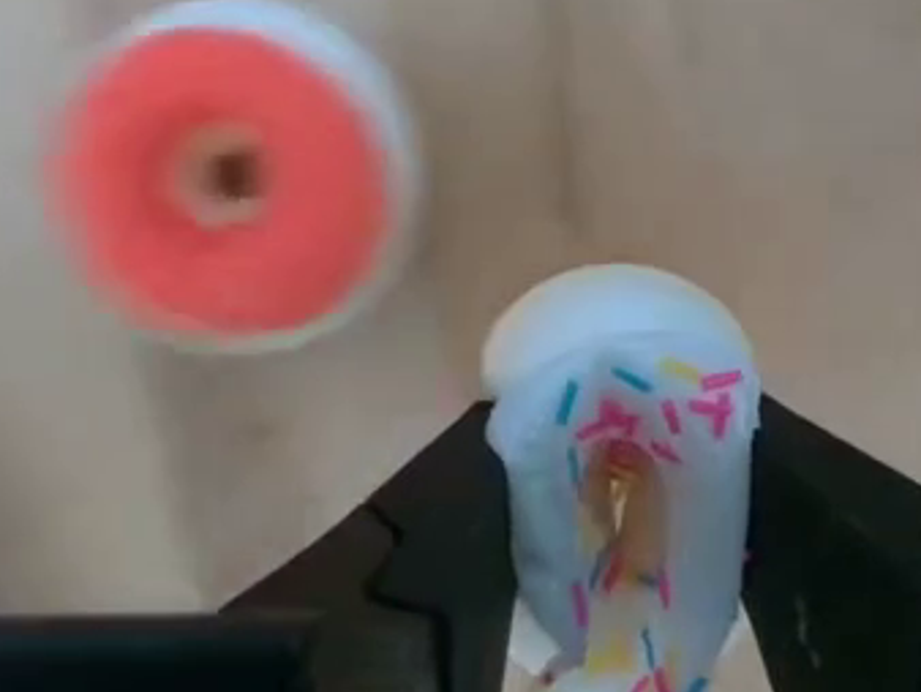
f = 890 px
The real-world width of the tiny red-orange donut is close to 0.042 metres.
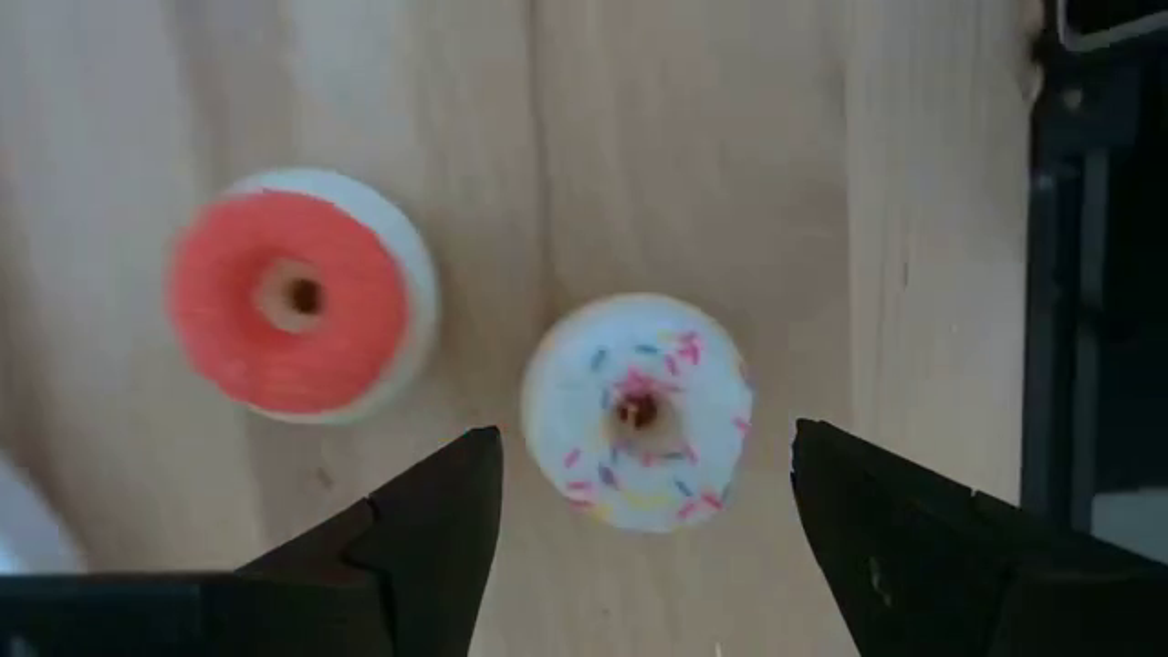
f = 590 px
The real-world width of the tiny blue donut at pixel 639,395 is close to 0.045 metres.
